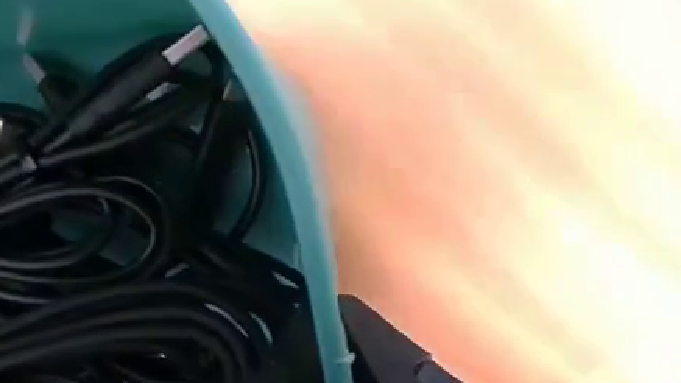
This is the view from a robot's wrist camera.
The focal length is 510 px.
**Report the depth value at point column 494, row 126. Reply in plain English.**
Estimated at 0.172 m.

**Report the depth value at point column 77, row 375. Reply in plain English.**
Estimated at 0.120 m.

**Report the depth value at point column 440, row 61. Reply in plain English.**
Estimated at 0.170 m.

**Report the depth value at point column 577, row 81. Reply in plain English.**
Estimated at 0.168 m.

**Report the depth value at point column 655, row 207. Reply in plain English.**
Estimated at 0.173 m.

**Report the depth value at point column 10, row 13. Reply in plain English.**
Estimated at 0.145 m.

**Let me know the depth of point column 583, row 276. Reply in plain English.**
It's roughly 0.179 m from the lens.

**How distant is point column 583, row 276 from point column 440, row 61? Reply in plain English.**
I get 0.087 m.

